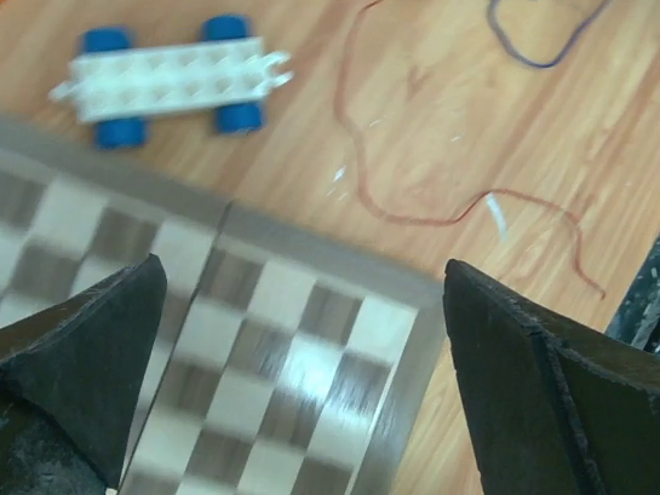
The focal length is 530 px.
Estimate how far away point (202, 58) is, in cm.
27.4
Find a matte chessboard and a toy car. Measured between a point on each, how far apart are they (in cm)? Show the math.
Matte chessboard: pixel (294, 355), depth ≈ 28.7 cm
Toy car: pixel (127, 86), depth ≈ 26.8 cm
Offset across the image ≈ 16.6 cm
Depth offset = 28.7 - 26.8 = 1.9 cm
Straight-line distance = √(offset across the image² + depth offset²) = √(16.6² + 1.9²) = 16.7 cm
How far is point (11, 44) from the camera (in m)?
0.283
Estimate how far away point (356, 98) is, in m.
0.318
